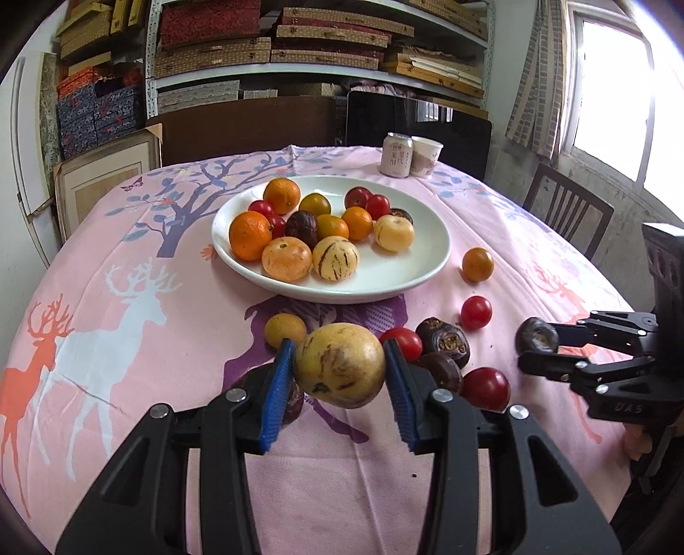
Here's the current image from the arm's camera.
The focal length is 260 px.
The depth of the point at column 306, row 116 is 104 centimeters.
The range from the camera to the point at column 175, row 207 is 34 centimeters.
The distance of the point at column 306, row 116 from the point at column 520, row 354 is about 124 centimeters.
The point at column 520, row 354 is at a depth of 15 centimeters.
